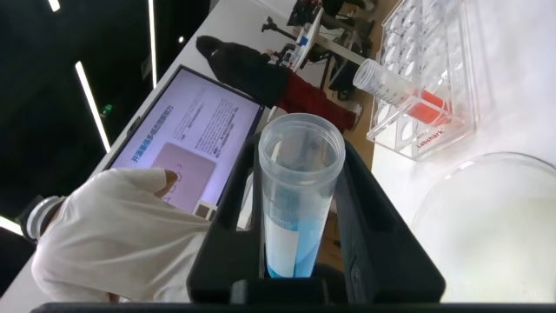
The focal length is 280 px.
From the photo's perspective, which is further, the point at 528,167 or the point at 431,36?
the point at 431,36

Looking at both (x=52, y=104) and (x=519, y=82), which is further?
(x=52, y=104)

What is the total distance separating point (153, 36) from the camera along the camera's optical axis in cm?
493.5

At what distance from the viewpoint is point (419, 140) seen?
12.25 inches

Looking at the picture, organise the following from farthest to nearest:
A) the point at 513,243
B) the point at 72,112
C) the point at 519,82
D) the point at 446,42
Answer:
1. the point at 72,112
2. the point at 446,42
3. the point at 519,82
4. the point at 513,243

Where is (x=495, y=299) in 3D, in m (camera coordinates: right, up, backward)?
(0.159, -0.103, -0.198)

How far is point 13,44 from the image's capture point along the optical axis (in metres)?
3.08

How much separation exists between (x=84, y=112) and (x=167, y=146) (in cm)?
230.8

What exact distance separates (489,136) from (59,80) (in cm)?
472.2

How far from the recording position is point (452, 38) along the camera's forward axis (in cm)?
36.9

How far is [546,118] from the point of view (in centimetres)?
21.5

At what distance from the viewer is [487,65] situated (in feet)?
0.97

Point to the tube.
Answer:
[299, 200]

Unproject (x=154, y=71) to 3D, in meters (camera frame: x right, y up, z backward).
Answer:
(-2.254, 1.589, -5.305)

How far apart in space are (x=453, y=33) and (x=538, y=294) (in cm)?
32.7

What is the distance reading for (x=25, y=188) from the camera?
380.6cm

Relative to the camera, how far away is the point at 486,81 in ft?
0.94

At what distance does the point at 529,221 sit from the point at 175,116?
3166mm
